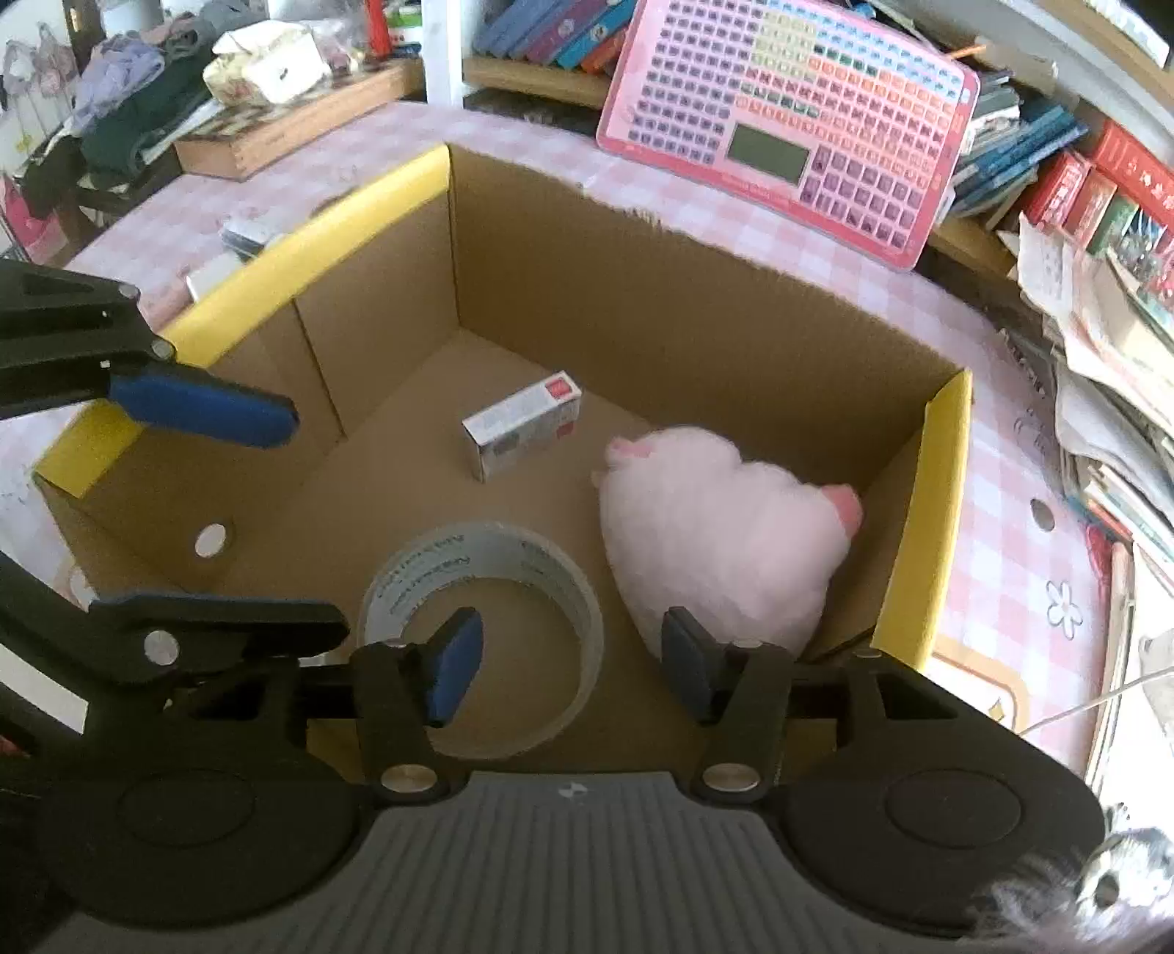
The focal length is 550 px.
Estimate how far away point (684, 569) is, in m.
0.177
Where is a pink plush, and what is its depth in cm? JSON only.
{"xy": [720, 529], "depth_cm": 17.7}
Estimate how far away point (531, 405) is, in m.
0.243
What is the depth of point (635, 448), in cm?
21.5
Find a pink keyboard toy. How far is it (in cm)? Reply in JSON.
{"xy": [793, 125], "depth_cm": 37.0}
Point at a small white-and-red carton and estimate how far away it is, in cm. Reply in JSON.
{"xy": [525, 430], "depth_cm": 24.3}
